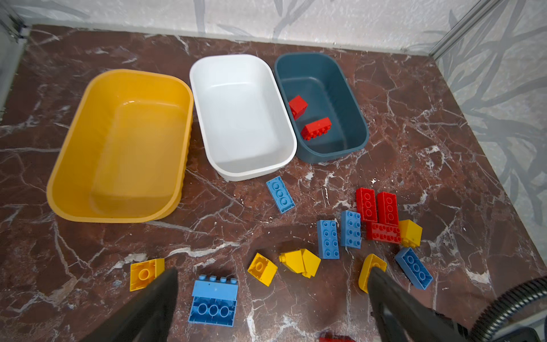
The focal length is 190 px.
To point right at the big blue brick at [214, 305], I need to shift 84 mm to the left and 206 mm down.
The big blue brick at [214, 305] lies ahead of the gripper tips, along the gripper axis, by 109 mm.
